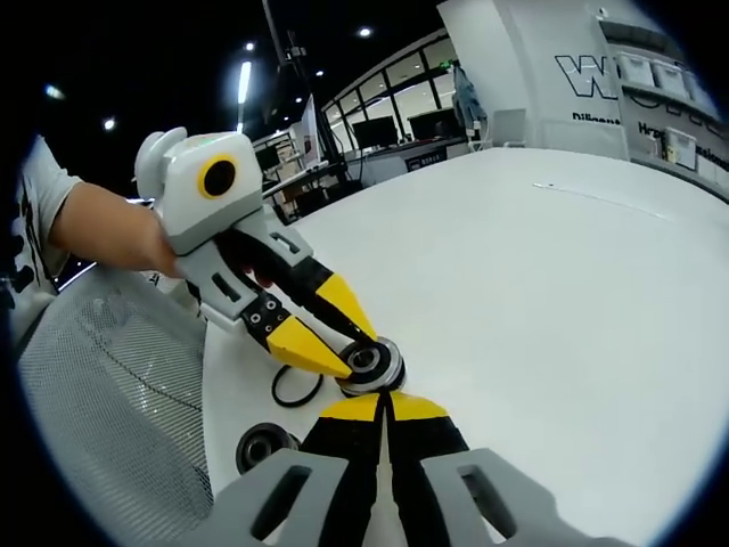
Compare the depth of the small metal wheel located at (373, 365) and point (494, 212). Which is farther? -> point (494, 212)
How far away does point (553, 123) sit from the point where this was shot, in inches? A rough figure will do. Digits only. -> 50
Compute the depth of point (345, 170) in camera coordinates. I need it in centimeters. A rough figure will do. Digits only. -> 82
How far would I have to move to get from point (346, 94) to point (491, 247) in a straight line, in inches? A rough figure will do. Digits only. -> 202
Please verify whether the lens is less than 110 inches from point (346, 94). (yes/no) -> no
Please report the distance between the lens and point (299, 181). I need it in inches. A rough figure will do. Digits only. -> 28
